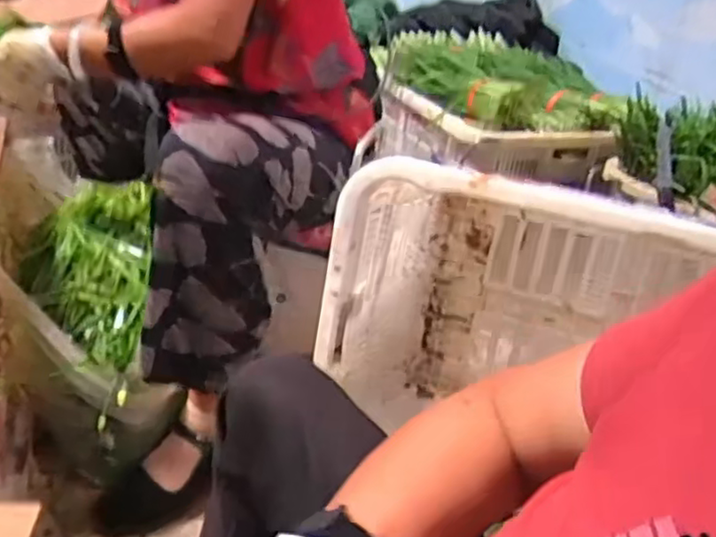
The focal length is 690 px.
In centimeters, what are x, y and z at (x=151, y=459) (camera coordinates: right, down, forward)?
(-26.7, 24.8, 89.2)

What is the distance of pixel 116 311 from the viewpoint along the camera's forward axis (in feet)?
3.159

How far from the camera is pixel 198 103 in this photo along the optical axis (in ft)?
3.420

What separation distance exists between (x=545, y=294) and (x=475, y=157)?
36.4cm

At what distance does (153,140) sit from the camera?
3.499 ft

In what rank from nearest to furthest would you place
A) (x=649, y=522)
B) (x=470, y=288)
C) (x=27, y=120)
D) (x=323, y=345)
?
1. (x=649, y=522)
2. (x=323, y=345)
3. (x=470, y=288)
4. (x=27, y=120)

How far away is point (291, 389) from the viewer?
1.725ft

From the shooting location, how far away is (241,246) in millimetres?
774

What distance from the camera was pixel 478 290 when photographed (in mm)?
1121

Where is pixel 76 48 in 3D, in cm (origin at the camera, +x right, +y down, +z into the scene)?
(-35.3, -27.7, 86.3)

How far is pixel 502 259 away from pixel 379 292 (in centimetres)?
26.0

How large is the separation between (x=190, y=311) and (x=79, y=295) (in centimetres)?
24.9

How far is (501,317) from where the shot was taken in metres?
1.114

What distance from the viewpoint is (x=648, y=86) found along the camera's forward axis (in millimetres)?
2221

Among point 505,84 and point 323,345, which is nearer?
point 323,345

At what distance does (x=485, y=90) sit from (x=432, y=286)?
0.455 meters

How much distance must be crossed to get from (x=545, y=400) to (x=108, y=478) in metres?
0.672

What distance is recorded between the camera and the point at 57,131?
126.5 cm

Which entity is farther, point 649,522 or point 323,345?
point 323,345

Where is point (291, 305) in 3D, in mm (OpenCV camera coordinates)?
(-109, 61, 1135)

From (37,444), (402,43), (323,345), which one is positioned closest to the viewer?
(323,345)

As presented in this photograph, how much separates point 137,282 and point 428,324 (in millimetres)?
480

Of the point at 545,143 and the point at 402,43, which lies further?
the point at 402,43
